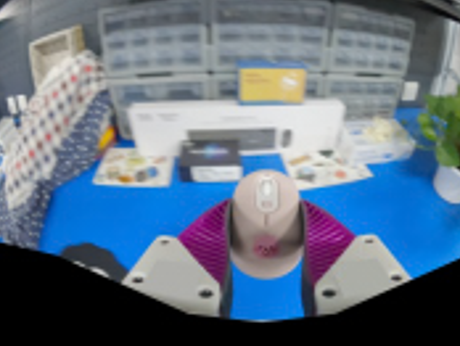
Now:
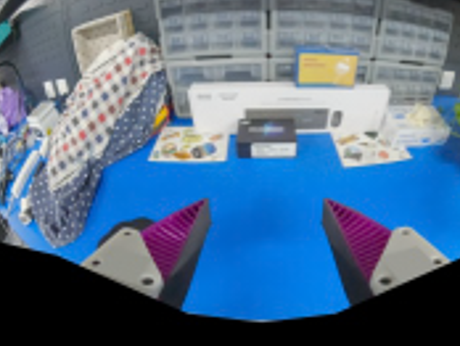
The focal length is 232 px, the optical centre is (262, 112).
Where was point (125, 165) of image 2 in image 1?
[73, 186]
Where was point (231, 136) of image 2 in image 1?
[174, 158]
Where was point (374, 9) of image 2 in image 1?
[324, 18]
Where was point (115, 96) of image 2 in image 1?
[60, 115]
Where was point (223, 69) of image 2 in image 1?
[164, 88]
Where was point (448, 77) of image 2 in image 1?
[410, 89]
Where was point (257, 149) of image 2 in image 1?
[200, 173]
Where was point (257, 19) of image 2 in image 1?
[198, 33]
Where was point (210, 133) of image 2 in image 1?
[153, 156]
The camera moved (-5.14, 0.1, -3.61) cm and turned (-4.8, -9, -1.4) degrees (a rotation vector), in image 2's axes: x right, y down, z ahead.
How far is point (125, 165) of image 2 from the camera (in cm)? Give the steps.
Match in image 1: (73, 186)
Lens distortion: too large to triangulate
Depth by eye ≈ 53.3 cm
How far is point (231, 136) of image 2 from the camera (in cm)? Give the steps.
Match in image 1: (174, 158)
Lens distortion: too large to triangulate
Depth by eye ≈ 63.8 cm
